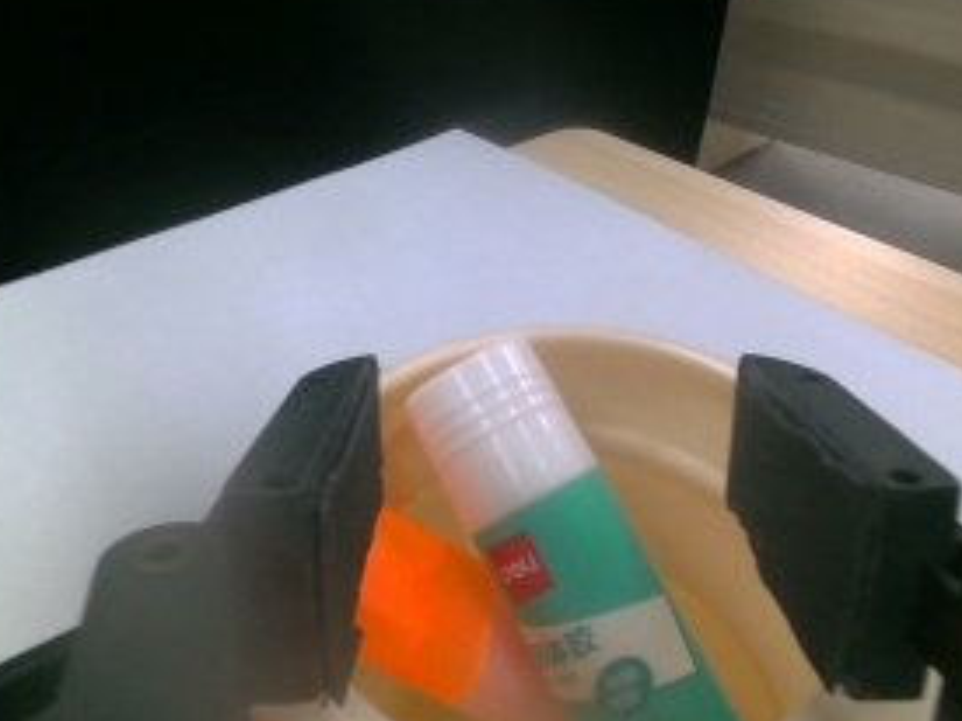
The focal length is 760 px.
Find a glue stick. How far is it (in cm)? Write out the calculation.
Pixel: (610, 638)
Opposite edges: (508, 603), (631, 535)
Apparent size = √((631 - 508)² + (603 - 535)²) = 141 px
Actual size ≈ 2.3 cm
Depth = focal length × actual size / apparent size = 760 × 2.3 / 141 = 12.4 cm
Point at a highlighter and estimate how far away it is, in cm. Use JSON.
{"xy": [446, 642], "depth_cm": 12.4}
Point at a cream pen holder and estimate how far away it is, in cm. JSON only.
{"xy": [645, 393], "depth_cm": 14.0}
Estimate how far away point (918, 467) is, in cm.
7.0
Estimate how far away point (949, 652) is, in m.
0.066
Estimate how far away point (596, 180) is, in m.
0.458
